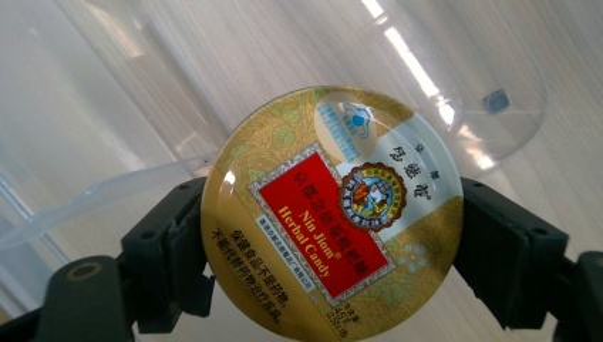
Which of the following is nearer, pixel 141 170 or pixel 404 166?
pixel 404 166

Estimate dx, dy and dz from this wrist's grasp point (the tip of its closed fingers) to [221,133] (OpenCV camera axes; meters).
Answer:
(-0.049, -0.028, 0.042)

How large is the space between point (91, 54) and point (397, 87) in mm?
151

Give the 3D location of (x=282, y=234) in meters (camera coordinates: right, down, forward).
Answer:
(-0.004, 0.013, 0.066)

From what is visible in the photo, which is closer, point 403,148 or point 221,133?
point 403,148

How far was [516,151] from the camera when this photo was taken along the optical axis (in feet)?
0.523

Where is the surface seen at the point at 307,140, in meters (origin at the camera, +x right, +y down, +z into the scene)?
(0.002, -0.006, 0.064)

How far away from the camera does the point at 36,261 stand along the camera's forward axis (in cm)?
16.3

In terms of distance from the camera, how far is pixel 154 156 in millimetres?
156

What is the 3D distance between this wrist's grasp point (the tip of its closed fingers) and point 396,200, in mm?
48

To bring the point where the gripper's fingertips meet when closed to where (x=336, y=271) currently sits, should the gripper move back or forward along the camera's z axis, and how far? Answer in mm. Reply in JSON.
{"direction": "back", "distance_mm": 45}

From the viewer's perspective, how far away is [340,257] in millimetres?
67

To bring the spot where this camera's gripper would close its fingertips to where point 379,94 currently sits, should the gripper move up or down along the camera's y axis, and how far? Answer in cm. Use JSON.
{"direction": "up", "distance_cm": 2.4}

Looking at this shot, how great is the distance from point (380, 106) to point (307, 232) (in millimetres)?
31

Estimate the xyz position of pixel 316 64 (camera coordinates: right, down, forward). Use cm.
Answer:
(0.8, -5.2, 15.0)

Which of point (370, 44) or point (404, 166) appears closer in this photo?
point (404, 166)

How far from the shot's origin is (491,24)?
151 mm

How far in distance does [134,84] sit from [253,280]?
129mm

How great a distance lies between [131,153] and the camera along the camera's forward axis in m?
0.156

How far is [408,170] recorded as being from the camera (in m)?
0.065

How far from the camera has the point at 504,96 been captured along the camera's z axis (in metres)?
0.155

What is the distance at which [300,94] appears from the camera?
6.3cm

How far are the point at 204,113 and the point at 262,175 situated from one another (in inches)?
4.01

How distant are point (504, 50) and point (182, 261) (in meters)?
0.173
